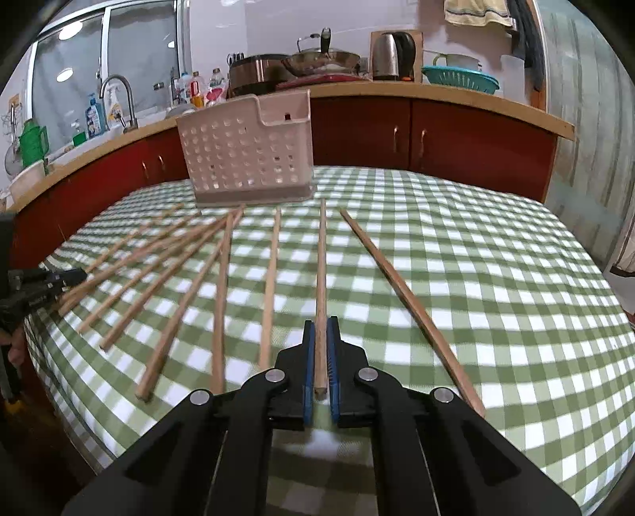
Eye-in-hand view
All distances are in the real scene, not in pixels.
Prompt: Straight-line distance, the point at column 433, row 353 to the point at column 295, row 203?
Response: They're about 9.6 inches apart.

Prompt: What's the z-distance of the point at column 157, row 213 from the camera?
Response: The point at column 157, row 213 sits about 13.5 inches away.

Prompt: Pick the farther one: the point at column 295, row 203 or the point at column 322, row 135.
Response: My answer is the point at column 322, row 135.

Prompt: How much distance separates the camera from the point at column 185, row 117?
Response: 9.5 inches.

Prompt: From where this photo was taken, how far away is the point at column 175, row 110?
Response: Depth: 30.1 inches.

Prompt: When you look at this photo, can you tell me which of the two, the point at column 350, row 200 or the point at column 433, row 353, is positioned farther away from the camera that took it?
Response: Farther: the point at column 350, row 200

